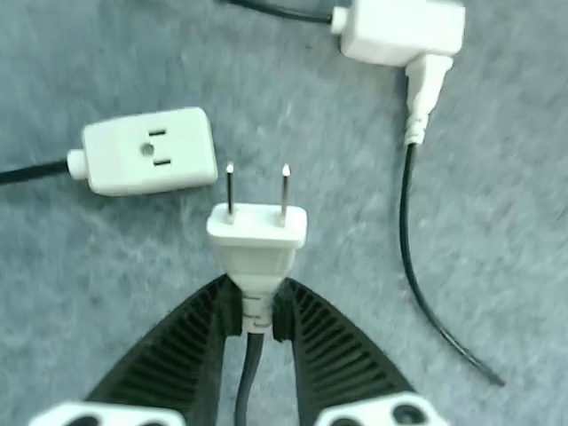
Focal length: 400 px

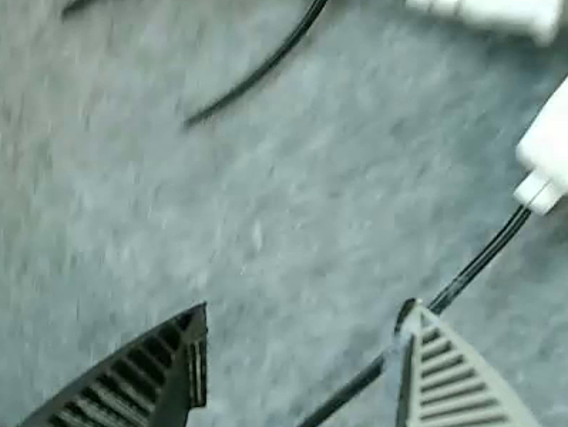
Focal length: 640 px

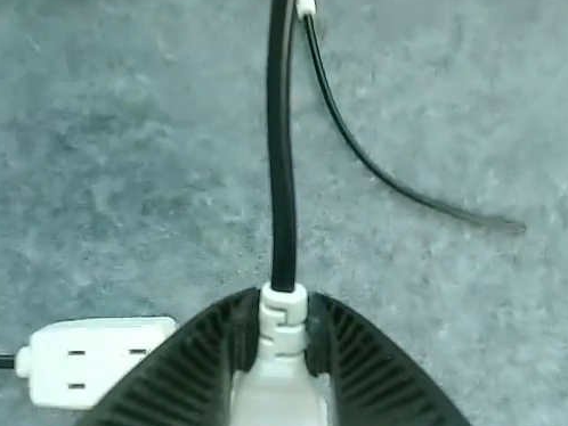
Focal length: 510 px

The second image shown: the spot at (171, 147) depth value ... 21 cm
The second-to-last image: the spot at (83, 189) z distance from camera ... 22 cm
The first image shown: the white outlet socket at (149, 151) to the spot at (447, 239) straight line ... 14 cm
